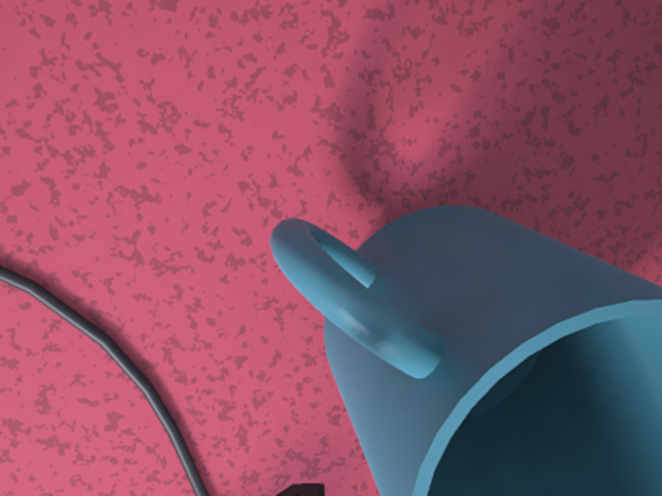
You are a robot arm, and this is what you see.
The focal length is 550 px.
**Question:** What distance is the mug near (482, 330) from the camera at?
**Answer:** 10.8 centimeters.

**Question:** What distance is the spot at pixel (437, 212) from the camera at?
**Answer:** 17.7 centimeters.

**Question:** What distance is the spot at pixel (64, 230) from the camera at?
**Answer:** 16.4 centimeters.

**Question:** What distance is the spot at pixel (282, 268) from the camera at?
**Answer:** 11.7 centimeters.

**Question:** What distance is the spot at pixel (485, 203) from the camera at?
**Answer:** 18.8 centimeters.

